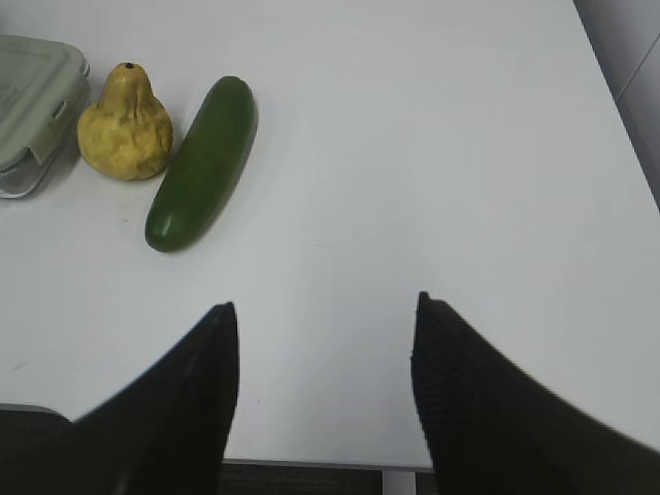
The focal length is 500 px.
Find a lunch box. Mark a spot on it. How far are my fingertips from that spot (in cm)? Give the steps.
Where the fingertips would meet: at (327, 334), depth ≈ 12.1 cm
Lunch box: at (32, 97), depth ≈ 38.2 cm
Ahead = object depth - fingertip depth = 38.2 - 12.1 = 26.1 cm
Right of the fingertips ≈ -22.3 cm
Down from the fingertips ≈ -12.4 cm
Straight-line distance = √(ahead² + right² + down²) = √(26.1² + (-22.3)² + (-12.4)²) = 36.5 cm
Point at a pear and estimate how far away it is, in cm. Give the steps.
Pixel: (124, 124)
Edge pixels: (101, 172), (154, 96)
Apparent span = √((154 - 101)² + (172 - 96)²) = 93 px
Actual span ≈ 7.1 cm
Distance from the camera = focal length × actual span / apparent span = 500 × 7.1 / 93 = 38.2 cm
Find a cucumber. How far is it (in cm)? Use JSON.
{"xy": [201, 163], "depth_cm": 38.4}
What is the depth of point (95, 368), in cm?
33.3
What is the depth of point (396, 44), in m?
0.534
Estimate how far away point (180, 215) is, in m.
0.363
